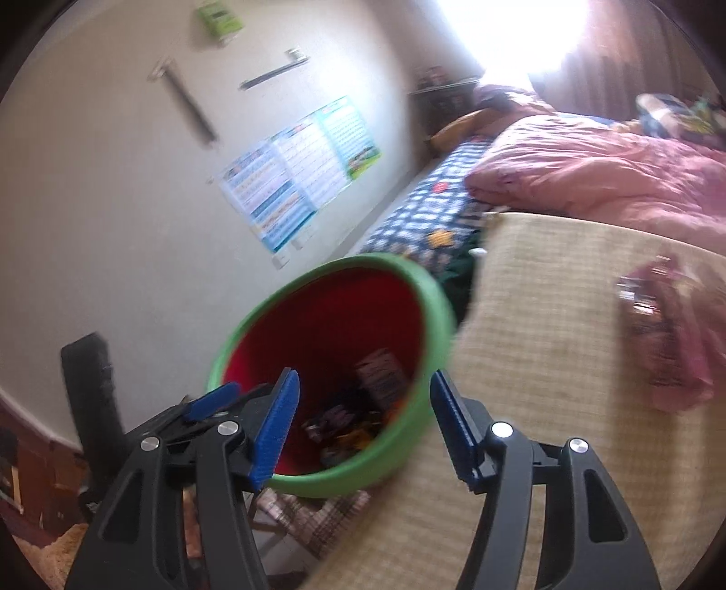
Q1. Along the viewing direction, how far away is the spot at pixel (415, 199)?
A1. 107.4 centimetres.

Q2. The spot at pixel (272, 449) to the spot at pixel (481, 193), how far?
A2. 100.0 centimetres.

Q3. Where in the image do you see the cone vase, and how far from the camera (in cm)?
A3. Not in frame.

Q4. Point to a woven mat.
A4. (544, 345)

